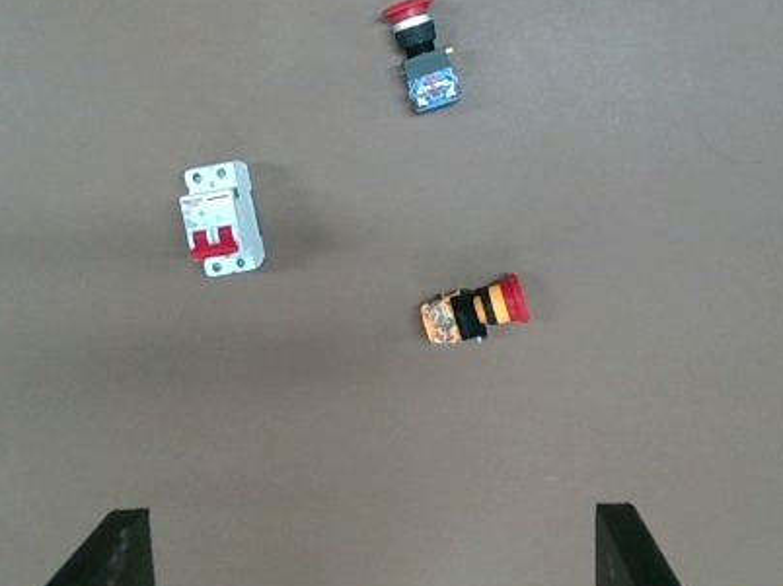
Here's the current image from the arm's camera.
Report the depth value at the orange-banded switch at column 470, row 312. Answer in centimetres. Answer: 56
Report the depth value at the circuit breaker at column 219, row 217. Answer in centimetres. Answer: 51
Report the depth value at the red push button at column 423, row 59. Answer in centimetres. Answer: 53
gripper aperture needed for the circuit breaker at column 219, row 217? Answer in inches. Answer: 2
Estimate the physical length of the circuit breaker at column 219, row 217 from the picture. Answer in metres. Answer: 0.08
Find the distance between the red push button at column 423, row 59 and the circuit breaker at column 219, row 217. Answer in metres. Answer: 0.18
